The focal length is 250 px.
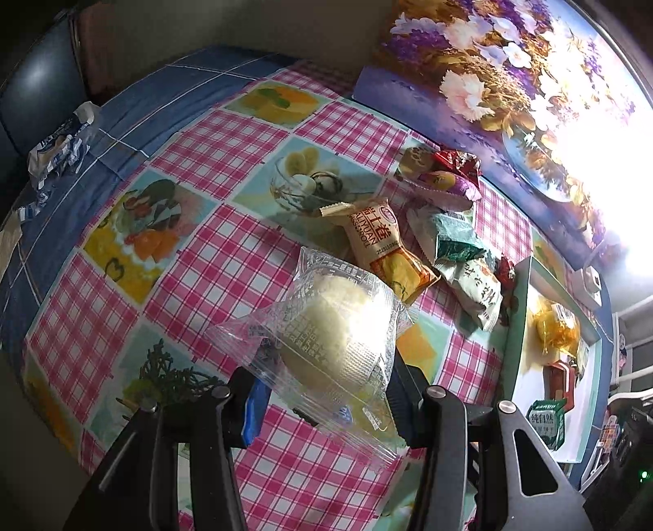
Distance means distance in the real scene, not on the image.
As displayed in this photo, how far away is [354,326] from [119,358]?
0.191 m

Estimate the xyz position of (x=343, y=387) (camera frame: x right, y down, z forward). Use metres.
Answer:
(0.006, 0.039, 0.087)

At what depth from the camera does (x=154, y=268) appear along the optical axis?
0.580ft

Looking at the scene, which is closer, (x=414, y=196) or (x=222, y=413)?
(x=222, y=413)

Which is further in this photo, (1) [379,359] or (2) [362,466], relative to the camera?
(2) [362,466]

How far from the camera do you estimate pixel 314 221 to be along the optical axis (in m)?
0.221

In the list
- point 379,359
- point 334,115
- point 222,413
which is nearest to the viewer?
point 222,413

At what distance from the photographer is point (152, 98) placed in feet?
0.847

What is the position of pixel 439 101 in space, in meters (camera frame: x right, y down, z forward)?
(0.163, -0.256, 0.264)

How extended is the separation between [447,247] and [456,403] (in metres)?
0.164

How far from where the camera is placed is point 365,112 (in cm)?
30.8

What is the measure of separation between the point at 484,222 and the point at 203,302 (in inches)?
12.91

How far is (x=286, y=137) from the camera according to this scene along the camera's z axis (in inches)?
10.03

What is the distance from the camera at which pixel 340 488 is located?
0.143 meters

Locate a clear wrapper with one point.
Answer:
[330,331]

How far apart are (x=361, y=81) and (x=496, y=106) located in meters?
0.204

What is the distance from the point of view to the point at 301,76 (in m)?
0.326

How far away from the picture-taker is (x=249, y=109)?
0.877 feet
